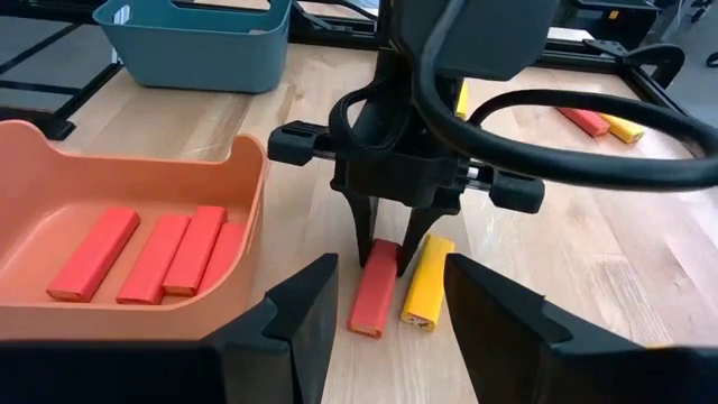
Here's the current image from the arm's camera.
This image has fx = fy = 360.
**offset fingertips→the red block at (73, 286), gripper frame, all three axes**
8.1 inches left, 3.2 inches down and 4.4 inches forward in the gripper frame.

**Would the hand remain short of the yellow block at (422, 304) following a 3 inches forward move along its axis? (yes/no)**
Yes

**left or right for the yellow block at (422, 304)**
That's right.

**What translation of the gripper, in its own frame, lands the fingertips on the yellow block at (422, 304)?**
The hand-frame displacement from the fingertips to the yellow block at (422, 304) is 1.3 inches right, 3.9 inches down and 4.6 inches forward.

